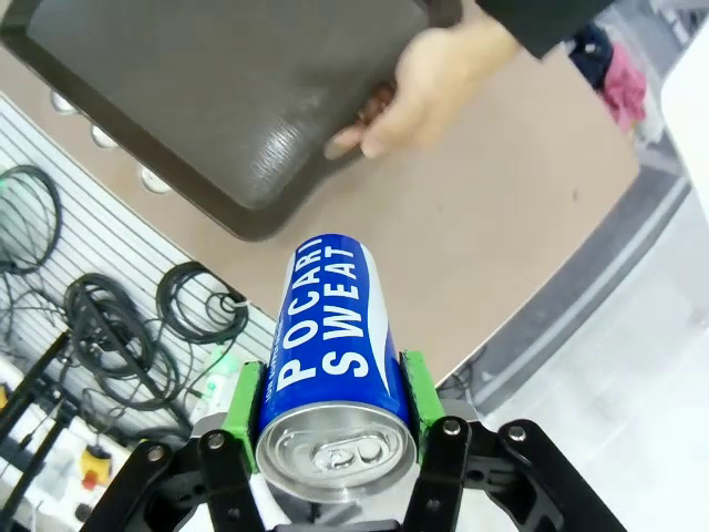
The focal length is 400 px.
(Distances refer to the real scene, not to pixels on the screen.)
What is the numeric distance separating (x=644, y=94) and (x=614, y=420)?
125.8 cm

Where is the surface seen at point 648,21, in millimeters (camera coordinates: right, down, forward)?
(1263, -1101, 1147)

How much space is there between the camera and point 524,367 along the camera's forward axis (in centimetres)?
179.5

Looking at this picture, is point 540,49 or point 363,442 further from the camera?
point 540,49

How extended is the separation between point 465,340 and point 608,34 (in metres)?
1.418

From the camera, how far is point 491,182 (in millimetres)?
548

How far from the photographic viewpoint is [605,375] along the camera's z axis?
4.487ft

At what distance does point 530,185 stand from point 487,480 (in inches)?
21.29

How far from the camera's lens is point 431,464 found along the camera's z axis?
89mm

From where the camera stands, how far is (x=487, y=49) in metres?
0.262

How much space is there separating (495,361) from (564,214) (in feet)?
4.534

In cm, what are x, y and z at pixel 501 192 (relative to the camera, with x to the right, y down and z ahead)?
(21.1, -12.2, 55.4)

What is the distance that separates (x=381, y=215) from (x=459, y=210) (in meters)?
0.113

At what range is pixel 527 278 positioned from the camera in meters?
0.611

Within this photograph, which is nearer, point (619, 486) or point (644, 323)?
point (619, 486)

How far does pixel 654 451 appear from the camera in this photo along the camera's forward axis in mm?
960

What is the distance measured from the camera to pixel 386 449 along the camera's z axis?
0.114 meters

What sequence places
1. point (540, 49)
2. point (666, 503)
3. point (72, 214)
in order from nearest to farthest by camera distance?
point (540, 49)
point (72, 214)
point (666, 503)

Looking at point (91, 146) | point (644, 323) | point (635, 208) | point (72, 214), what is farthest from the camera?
point (635, 208)

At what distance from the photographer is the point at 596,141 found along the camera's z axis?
53.2cm

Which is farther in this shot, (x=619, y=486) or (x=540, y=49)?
(x=619, y=486)

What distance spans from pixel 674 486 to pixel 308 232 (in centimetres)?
127.8

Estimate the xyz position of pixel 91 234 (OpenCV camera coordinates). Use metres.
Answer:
(-0.518, -0.081, 0.664)
